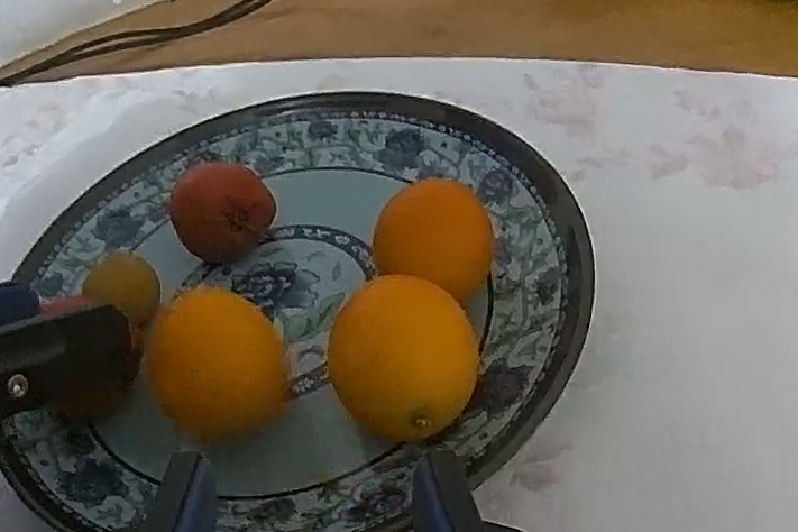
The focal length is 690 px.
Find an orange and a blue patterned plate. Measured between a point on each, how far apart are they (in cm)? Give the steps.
Orange: at (401, 342), depth ≈ 14.3 cm
Blue patterned plate: at (313, 489), depth ≈ 15.4 cm
Gap across the image ≈ 3.9 cm
Depth gap = 15.4 - 14.3 = 1.1 cm
Straight-line distance = √(gap across the image² + depth gap²) = √(3.9² + 1.1²) = 4.1 cm
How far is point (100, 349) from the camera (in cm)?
15.6
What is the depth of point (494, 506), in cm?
14.6
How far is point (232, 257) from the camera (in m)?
0.212
